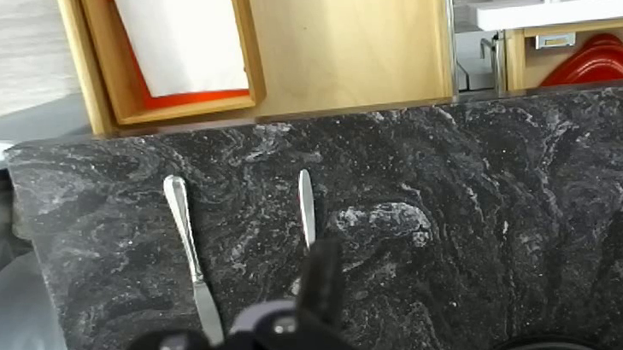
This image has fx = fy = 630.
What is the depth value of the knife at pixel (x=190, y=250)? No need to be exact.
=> 64 cm
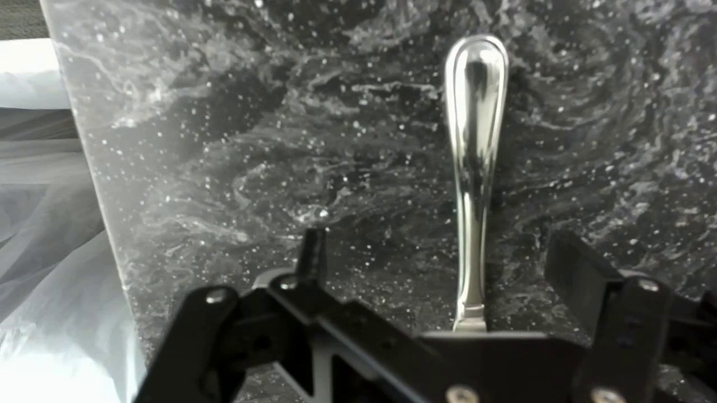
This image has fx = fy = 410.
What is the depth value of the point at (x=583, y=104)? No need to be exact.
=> 15 cm
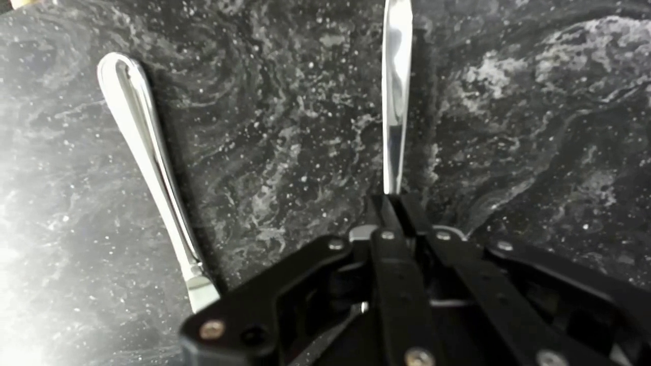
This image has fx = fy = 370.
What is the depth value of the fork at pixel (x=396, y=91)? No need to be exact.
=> 17 cm
